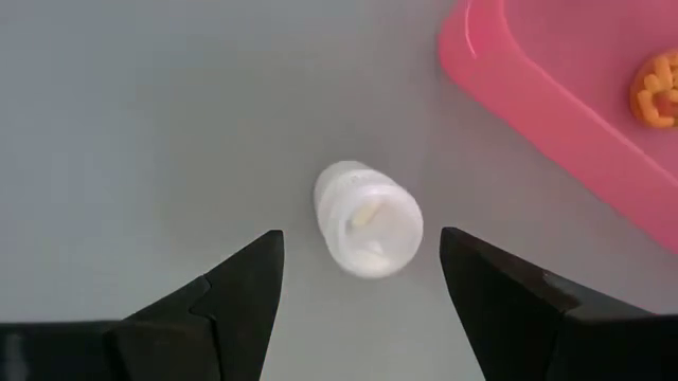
Is the pointing axis of your fingers within 50 mm of the pink bin at 551,95? Answer yes or no. No
What's the along-axis gap between the gripper tips and the pink bin at 551,95? Give it in millimetres. 51
